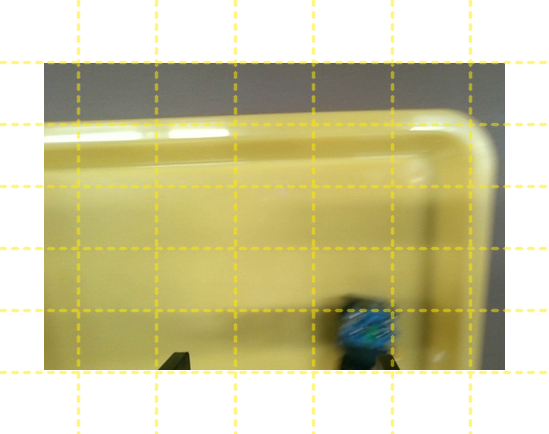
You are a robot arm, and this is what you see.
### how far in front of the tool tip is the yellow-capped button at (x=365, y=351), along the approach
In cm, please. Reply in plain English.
The gripper's remaining advance to be level with the yellow-capped button at (x=365, y=351) is 5.0 cm.

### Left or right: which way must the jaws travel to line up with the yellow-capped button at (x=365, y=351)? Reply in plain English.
The lateral correction needed for the yellow-capped button at (x=365, y=351) is to the right.

